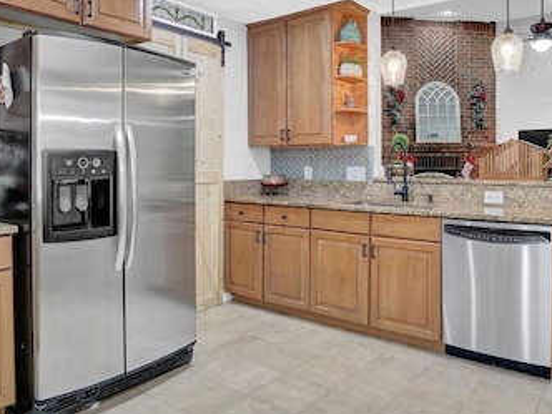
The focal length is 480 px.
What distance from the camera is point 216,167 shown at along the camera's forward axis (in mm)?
4190

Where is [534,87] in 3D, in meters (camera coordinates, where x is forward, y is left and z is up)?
(8.09, -4.55, 2.11)

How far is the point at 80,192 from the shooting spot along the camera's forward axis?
2.44m

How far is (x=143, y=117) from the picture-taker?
2644 mm

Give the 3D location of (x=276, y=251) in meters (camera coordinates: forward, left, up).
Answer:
(3.94, -0.02, -0.35)

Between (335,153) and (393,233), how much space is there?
4.14 ft

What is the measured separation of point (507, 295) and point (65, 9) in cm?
298

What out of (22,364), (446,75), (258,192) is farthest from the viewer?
(446,75)

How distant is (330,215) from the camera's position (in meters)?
3.57

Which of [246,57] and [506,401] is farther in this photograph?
[246,57]

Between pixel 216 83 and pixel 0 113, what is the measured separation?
1.99m

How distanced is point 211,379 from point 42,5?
2.26 meters

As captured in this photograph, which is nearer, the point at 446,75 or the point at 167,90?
the point at 167,90

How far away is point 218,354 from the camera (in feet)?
10.6

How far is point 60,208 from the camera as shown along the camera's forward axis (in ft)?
7.78

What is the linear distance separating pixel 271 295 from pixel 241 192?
39.3 inches

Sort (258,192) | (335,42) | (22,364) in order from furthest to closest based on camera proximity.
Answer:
(258,192), (335,42), (22,364)

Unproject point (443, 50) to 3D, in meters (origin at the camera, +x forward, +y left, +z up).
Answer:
(8.15, -2.96, 2.77)

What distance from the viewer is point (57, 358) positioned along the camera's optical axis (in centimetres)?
243

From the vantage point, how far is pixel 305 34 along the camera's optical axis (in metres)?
3.99

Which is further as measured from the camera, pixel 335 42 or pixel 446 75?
pixel 446 75

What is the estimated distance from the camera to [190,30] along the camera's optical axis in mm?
3854

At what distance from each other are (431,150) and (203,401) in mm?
6793
